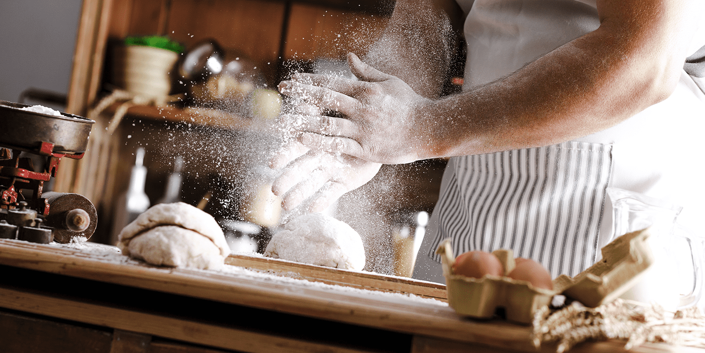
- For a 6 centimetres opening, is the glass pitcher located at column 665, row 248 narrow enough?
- No.
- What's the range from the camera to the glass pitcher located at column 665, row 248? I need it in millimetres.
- 847 millimetres.
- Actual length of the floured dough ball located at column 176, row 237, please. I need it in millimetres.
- 124 millimetres.
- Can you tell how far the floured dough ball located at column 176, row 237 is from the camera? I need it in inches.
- 30.0 inches.
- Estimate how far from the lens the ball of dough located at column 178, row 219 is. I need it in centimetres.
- 78.3 centimetres.
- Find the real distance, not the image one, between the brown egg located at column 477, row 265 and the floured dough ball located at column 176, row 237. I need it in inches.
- 13.5 inches.
